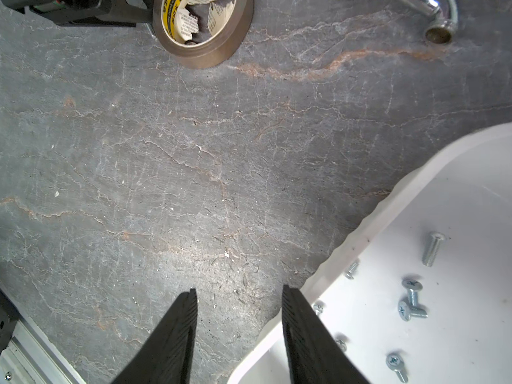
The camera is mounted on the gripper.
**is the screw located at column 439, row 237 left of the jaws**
no

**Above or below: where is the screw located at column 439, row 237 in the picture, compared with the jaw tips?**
above

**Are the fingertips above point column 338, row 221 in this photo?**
no

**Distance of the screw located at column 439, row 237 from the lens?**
5.9 inches

